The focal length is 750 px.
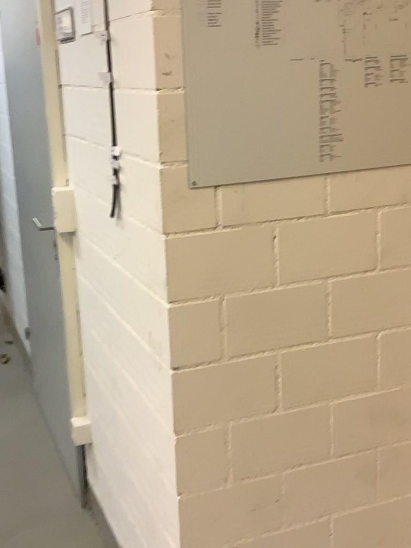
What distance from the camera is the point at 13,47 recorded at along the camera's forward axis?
283 centimetres

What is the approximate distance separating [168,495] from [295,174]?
0.75m

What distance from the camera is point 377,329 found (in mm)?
1813

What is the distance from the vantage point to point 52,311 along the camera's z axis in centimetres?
260

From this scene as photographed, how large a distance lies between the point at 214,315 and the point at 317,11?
673 mm

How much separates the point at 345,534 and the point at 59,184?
1.26m

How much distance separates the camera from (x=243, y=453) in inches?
68.3

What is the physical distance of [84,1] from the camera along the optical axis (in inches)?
72.8

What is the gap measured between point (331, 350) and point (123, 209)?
58cm

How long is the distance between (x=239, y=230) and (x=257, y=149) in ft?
0.57

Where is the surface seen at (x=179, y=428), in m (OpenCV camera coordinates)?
(-0.06, 0.33, 1.65)

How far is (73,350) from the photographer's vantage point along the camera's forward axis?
8.15 feet

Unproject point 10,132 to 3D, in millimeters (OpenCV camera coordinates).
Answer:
(-824, -598, 3109)

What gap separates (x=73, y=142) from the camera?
83.3 inches

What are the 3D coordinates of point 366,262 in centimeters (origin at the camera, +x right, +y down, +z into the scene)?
(37, -3, 175)

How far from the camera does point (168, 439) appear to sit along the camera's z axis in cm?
164

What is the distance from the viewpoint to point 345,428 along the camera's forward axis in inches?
72.5
